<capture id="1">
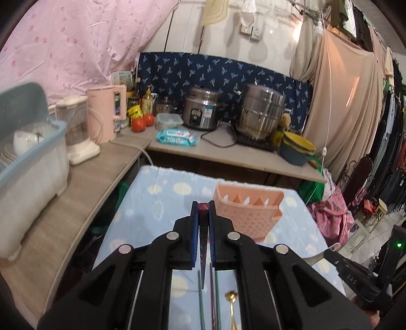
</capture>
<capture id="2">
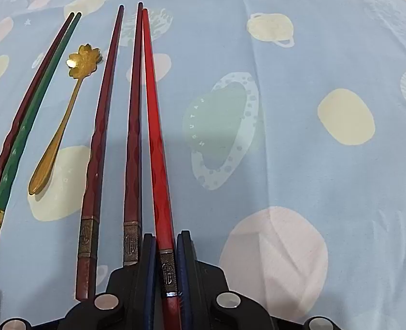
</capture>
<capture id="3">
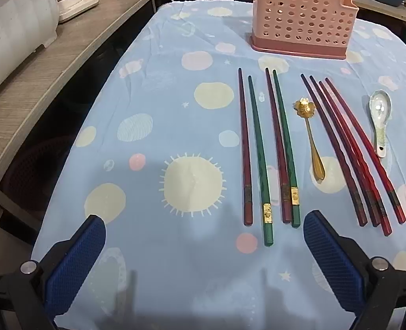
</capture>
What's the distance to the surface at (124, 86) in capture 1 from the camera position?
Along the camera's viewing axis, the surface at (124, 86) in capture 1 is 52.2 cm out.
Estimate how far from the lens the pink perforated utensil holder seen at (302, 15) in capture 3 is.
The camera depth at the pink perforated utensil holder seen at (302, 15) in capture 3 is 30.9 cm.
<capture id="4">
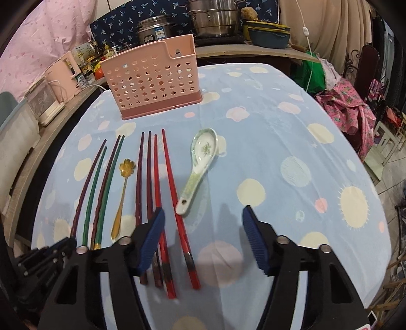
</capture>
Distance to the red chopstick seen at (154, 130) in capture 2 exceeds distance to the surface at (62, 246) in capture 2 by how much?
The offset in depth of the red chopstick seen at (154, 130) in capture 2 relative to the surface at (62, 246) in capture 2 is 2.6 cm.
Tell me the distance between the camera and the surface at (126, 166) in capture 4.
The picture puts the surface at (126, 166) in capture 4 at a depth of 21.2 cm.
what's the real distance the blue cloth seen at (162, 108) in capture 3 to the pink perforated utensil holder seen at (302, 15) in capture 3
As the crow flies, the blue cloth seen at (162, 108) in capture 3 to the pink perforated utensil holder seen at (302, 15) in capture 3 is 26.8 cm.
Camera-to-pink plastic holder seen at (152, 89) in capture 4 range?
The distance from the camera to the pink plastic holder seen at (152, 89) in capture 4 is 26.3 cm.
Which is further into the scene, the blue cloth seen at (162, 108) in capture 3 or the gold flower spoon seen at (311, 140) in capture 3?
Out of the blue cloth seen at (162, 108) in capture 3 and the gold flower spoon seen at (311, 140) in capture 3, the one further from the camera is the blue cloth.
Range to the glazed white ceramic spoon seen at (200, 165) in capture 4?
From the lens, the glazed white ceramic spoon seen at (200, 165) in capture 4 is about 20.1 cm away.
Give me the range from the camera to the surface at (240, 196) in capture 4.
The range from the camera to the surface at (240, 196) in capture 4 is 17.3 cm.
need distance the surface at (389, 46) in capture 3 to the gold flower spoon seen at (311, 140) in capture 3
A straight line from the surface at (389, 46) in capture 3 to the gold flower spoon seen at (311, 140) in capture 3 would be 43.5 cm long.
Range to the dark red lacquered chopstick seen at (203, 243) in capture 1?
The z-distance from the camera to the dark red lacquered chopstick seen at (203, 243) in capture 1 is 11.4 cm.
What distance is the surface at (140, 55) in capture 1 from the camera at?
From the lens, the surface at (140, 55) in capture 1 is about 94.5 cm away.
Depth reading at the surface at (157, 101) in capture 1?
From the lens, the surface at (157, 101) in capture 1 is about 106.0 cm away.
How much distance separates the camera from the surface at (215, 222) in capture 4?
Seen from the camera, the surface at (215, 222) in capture 4 lies at a depth of 16.1 cm.
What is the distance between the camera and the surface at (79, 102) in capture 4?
Looking through the camera, the surface at (79, 102) in capture 4 is about 41.1 cm away.
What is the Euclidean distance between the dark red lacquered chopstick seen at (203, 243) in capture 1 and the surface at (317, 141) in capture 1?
The surface at (317, 141) in capture 1 lies at a distance from the dark red lacquered chopstick seen at (203, 243) in capture 1 of about 137.6 cm.
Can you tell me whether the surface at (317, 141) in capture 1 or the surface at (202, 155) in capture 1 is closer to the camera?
Checking the surface at (317, 141) in capture 1 against the surface at (202, 155) in capture 1, the one with less depth is the surface at (202, 155) in capture 1.
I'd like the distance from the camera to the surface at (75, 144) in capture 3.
The distance between the lens and the surface at (75, 144) in capture 3 is 28.5 cm.
